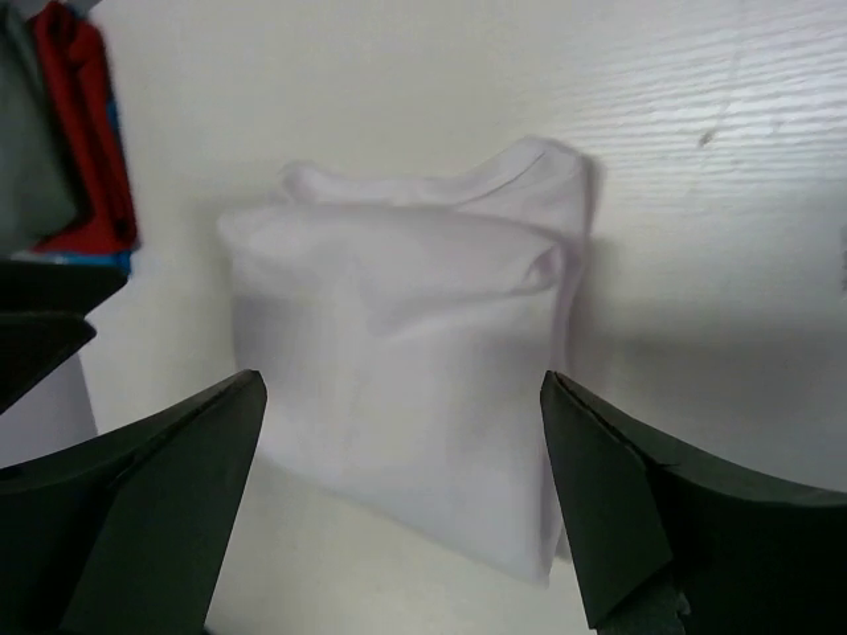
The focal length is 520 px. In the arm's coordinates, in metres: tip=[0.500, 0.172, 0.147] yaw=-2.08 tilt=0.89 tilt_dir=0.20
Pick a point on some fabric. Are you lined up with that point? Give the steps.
Fabric: pixel (404, 303)
Spot straight below the gripper: (581, 307)
Error right in the picture ≈ -0.092 m
Error up in the picture ≈ -0.008 m
Picture right, in the arm's axes = (cos(yaw), sin(yaw)) = (cos(-2.08), sin(-2.08)) = (-0.487, -0.873)
Picture up, in the arm's axes = (-sin(yaw), cos(yaw)) = (0.873, -0.487)
Move = error right × picture right + error up × picture up = -0.092 × (-0.487, -0.873) + (-0.008) × (0.873, -0.487) = (0.038, 0.084) m
Target = tip + move = (0.500, 0.172) + (0.038, 0.084) = (0.538, 0.256) m
Distance to move = √(0.038² + 0.084²) = 0.092 m
Lined up (within 0.02 m)? 0.092 ≥ 0.02, so no
